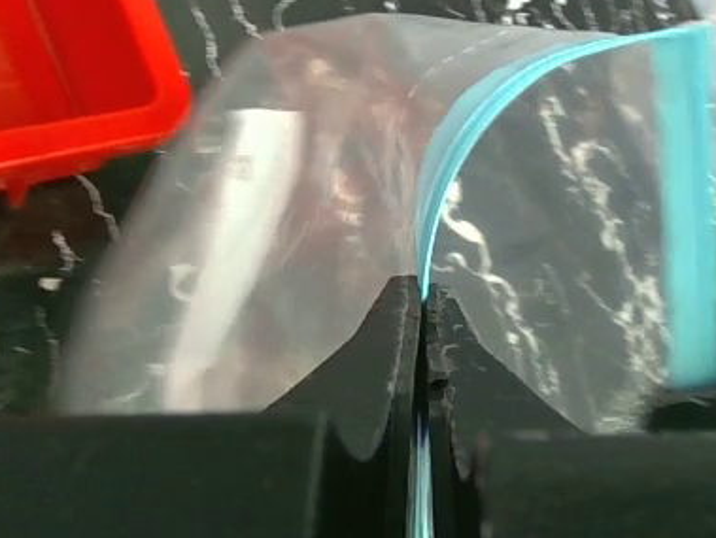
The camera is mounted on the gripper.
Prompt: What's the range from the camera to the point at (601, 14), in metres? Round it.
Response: 0.59 metres.

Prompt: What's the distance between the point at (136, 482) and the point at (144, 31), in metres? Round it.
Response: 0.28 metres.

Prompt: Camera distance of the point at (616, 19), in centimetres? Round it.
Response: 60 centimetres.

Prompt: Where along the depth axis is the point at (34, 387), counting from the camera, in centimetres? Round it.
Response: 31 centimetres.

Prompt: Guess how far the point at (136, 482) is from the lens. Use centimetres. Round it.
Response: 4 centimetres.

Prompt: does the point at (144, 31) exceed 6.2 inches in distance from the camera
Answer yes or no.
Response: Yes.

